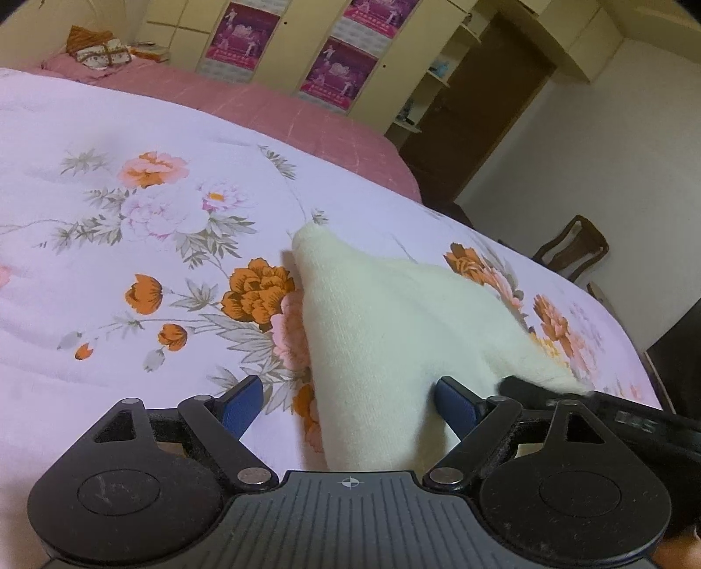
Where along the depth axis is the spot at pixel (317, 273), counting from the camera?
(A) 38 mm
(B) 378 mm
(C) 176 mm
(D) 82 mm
(C) 176 mm
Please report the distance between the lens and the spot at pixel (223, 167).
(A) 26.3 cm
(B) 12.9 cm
(A) 26.3 cm
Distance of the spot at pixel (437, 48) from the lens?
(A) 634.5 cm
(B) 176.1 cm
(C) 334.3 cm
(B) 176.1 cm
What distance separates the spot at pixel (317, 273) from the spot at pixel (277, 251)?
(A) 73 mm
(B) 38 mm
(A) 73 mm
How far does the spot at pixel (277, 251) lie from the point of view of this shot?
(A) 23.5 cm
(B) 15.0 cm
(A) 23.5 cm
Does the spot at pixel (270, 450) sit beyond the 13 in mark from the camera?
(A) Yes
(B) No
(B) No
